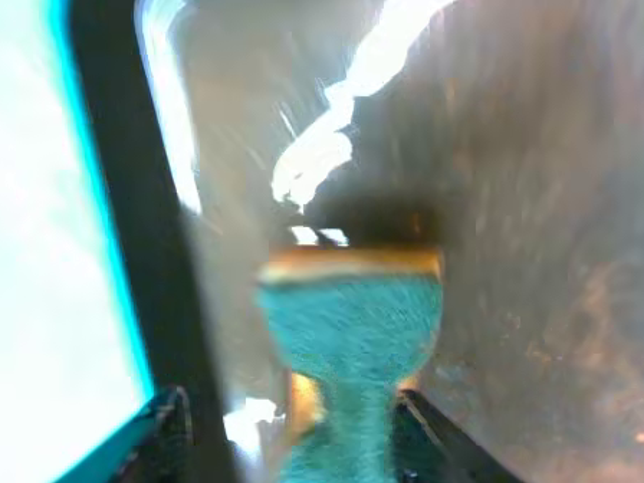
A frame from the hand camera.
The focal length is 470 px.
Question: I'd like the distance from the camera to the teal sponge near (350, 324). I need it in metres. Number only.
Answer: 0.144

Question: Find the depth of the point at (613, 170). I need it in metres. Number only.
Answer: 0.149

Question: what is distance of the black tray near (580, 245) to the camera
I need it in metres. Number only.
Answer: 0.156

